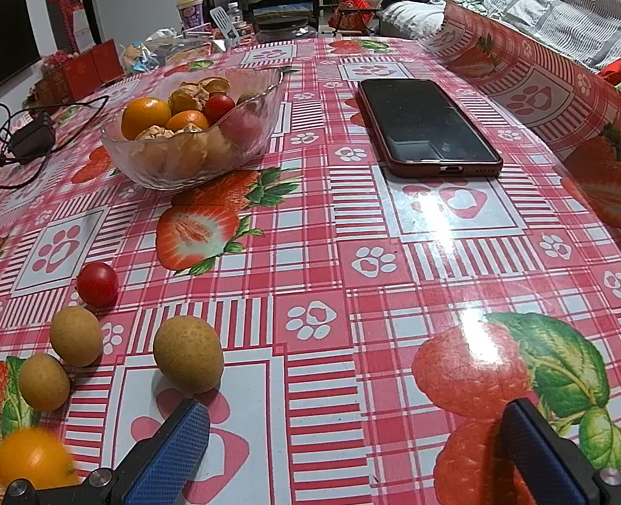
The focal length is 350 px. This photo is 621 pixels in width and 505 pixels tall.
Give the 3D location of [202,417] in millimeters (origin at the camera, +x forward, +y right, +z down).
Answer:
(101, -37, 52)

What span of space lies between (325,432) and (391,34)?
2337 millimetres

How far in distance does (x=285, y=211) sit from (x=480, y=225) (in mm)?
100

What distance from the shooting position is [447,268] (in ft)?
0.47

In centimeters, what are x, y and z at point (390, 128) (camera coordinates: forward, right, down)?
(21.6, 5.0, -8.3)

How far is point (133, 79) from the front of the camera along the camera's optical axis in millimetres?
483

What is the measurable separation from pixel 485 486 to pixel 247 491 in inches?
3.01

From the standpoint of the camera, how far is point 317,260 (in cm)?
15.3

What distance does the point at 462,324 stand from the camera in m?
0.12

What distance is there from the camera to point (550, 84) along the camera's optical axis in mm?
224

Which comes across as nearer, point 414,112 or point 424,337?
point 424,337

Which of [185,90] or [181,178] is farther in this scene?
[185,90]

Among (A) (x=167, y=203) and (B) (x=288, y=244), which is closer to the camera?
(B) (x=288, y=244)

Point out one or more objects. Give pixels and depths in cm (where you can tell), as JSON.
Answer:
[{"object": "cherry tomato", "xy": [96, 285], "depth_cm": 14.0}, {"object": "orange fruit", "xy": [31, 460]}, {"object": "phone", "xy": [428, 126], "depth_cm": 21.7}, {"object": "sofa", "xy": [590, 25]}, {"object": "glass bowl", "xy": [149, 168]}]

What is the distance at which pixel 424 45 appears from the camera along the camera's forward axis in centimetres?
42.4

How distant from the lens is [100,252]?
0.587 ft

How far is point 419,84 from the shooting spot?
27.9 centimetres

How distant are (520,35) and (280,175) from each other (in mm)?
274
